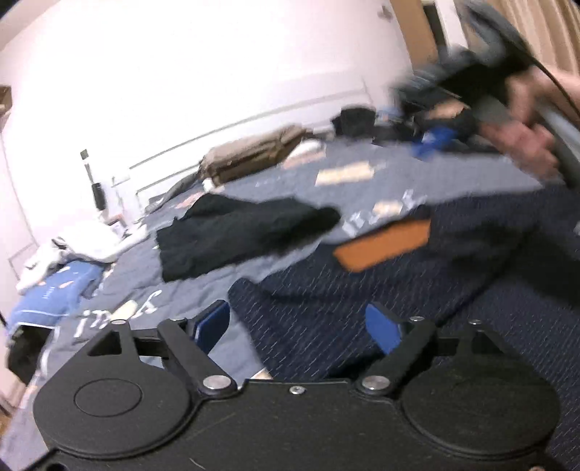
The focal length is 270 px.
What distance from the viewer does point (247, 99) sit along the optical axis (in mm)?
1563

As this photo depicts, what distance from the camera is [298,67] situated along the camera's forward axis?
1589 millimetres

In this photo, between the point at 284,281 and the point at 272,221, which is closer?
the point at 284,281

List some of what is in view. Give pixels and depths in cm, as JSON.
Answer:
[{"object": "grey quilt", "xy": [453, 181], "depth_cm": 56.9}, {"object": "navy dotted garment", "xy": [417, 290], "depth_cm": 26.5}]

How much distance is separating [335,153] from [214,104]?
876 mm

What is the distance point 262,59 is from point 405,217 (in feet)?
5.336

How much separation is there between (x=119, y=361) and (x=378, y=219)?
1.601 ft

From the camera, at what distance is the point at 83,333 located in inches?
14.66

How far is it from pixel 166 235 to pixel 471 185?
0.814 m

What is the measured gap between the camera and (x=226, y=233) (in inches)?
20.80

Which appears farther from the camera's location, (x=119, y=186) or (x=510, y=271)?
(x=119, y=186)

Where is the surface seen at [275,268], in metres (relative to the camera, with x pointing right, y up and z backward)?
(-0.036, -0.049, -0.443)

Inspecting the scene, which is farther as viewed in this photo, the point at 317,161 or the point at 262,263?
the point at 317,161

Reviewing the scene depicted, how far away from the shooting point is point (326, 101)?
167.5cm

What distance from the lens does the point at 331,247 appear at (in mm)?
435

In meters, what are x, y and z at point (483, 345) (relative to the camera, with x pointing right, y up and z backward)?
(0.068, -0.039, -0.077)

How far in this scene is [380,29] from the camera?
5.332 feet

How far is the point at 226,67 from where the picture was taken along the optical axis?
4.832 ft
